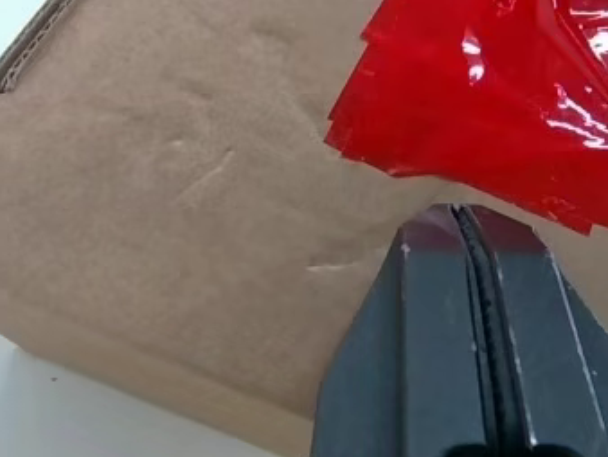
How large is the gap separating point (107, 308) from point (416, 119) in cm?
5.3

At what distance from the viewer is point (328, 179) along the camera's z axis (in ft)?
0.36

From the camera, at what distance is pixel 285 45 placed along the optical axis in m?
0.12

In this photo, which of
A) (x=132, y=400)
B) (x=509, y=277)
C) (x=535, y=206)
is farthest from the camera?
(x=132, y=400)

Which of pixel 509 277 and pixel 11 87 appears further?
pixel 11 87

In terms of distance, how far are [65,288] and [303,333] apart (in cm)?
3.3

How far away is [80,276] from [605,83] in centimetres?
8.6

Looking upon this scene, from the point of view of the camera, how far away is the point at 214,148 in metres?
0.11

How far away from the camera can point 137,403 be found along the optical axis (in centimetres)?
15.1

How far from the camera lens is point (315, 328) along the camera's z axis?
3.84 inches

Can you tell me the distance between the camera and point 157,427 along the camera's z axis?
14.9 cm

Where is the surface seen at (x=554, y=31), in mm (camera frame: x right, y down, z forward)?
(43, -34, 117)

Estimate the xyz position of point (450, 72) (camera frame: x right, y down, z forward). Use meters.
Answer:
(0.024, -0.026, 0.115)

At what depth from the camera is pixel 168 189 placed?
0.11m

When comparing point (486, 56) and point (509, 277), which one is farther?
point (486, 56)

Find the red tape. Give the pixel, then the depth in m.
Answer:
[499,83], 0.113 m

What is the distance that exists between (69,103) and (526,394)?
0.09 metres

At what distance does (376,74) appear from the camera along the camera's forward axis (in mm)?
116
